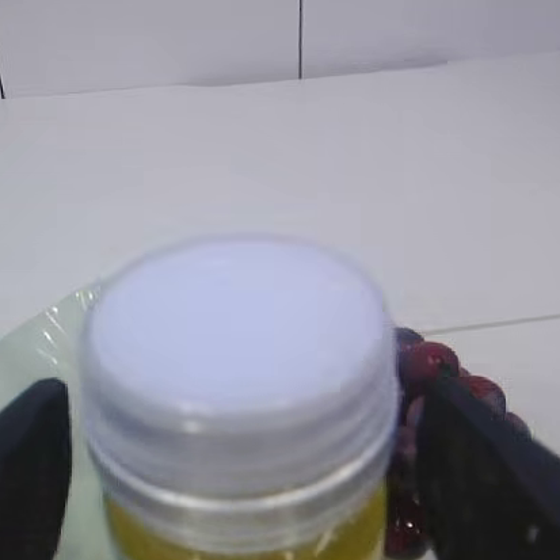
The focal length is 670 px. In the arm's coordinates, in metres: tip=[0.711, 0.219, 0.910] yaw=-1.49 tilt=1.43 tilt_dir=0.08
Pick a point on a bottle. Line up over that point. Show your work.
Bottle: at (240, 391)
Spot straight below the gripper: (246, 442)
Error right in the picture: about -0.001 m
Error up in the picture: about -0.032 m (as if seen from straight overhead; perspective puts the point's pixel above the landing spot)
Picture right, in the arm's axes = (cos(yaw), sin(yaw)) = (cos(-1.49), sin(-1.49)) = (0.081, -0.997)
Picture up, in the arm's axes = (-sin(yaw), cos(yaw)) = (0.997, 0.081)
Move = error right * picture right + error up * picture up = -0.001 * (0.081, -0.997) + (-0.032) * (0.997, 0.081) = (-0.032, -0.002) m
New position = tip + move = (0.711, 0.219) + (-0.032, -0.002) = (0.679, 0.217) m
Length of the move = sqrt((-0.032)^2 + (-0.002)^2) = 0.032 m
Lined up to begin with (within 0.02 m)? 0.032 >= 0.02, so no
